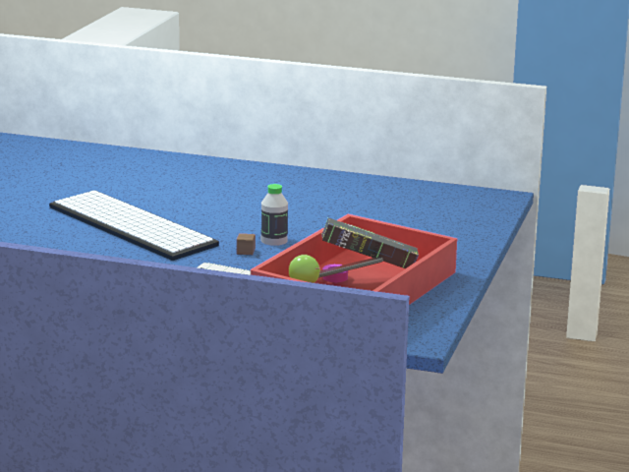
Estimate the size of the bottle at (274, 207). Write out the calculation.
Actual span ~ 13.3 cm
Edges: (274, 184), (274, 245)
Apparent span = 245 - 184 = 61 px
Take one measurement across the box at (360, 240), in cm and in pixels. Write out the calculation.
Actual span ~ 19.8 cm
Edges: (323, 228), (415, 260)
Apparent span = sqrt((415 - 323)**2 + (260 - 228)**2) = 97 px
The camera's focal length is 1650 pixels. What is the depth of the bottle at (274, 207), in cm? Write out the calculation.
Depth = focal length * actual span / apparent span = 1650 * 13.3 / 61 = 359.8 cm
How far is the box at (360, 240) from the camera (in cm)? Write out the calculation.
Depth = focal length * actual span / apparent span = 1650 * 19.8 / 97 = 336.8 cm
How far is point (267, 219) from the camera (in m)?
3.523
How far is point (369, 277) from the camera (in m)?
3.371
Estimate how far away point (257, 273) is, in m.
3.201
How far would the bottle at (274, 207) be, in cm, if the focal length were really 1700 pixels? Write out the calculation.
Depth = focal length * actual span / apparent span = 1700 * 13.3 / 61 = 370.7 cm
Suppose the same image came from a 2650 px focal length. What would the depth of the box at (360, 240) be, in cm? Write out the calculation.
Depth = focal length * actual span / apparent span = 2650 * 19.8 / 97 = 540.9 cm
